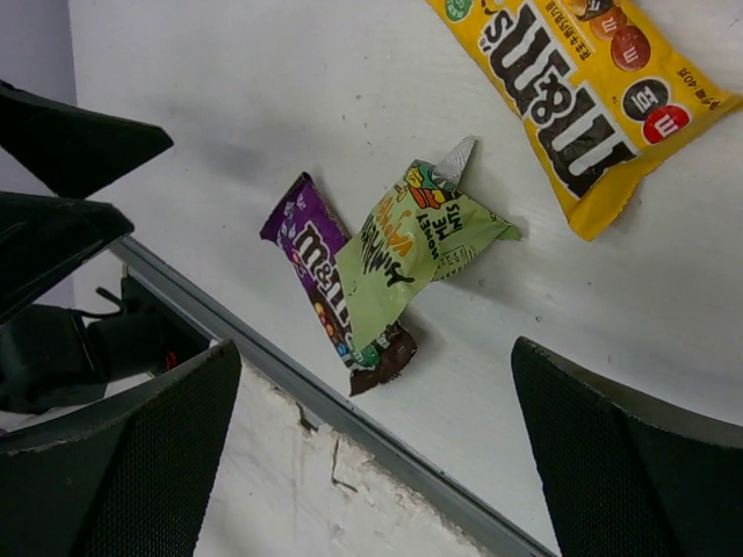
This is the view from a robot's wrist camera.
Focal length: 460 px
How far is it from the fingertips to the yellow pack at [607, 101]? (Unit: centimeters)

10.9 centimetres

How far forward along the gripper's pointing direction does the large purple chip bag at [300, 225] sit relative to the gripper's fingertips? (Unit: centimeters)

12.2 centimetres

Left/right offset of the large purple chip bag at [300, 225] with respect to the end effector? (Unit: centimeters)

left 4.8 centimetres

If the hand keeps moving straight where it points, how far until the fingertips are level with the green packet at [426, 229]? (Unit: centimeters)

6.1 centimetres

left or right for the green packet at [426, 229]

right

